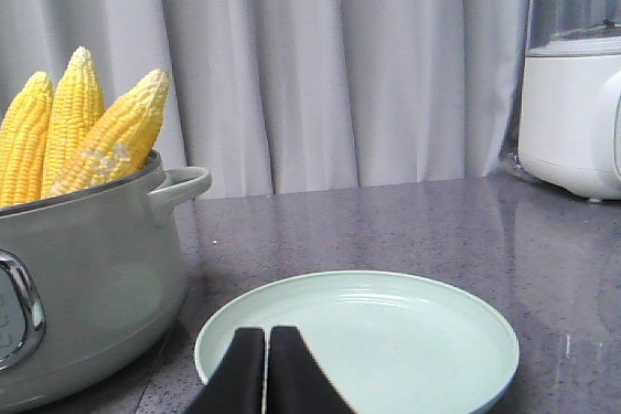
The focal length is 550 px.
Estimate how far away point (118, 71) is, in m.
0.782
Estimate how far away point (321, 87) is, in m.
0.781
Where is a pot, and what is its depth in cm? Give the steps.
Position in the image: (79, 301)
Opposite edges: (33, 202), (88, 386)
Apparent span = √((88 - 33)² + (386 - 202)²) = 192 px
Real span ≈ 12.0 cm
Depth = focal length × real span / apparent span = 550 × 12.0 / 192 = 34.4 cm
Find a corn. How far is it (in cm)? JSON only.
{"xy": [114, 131], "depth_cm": 39.6}
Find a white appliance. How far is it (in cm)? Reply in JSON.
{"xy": [577, 104], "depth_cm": 60.9}
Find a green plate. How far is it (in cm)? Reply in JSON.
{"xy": [391, 336], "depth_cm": 38.1}
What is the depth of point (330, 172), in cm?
82.1
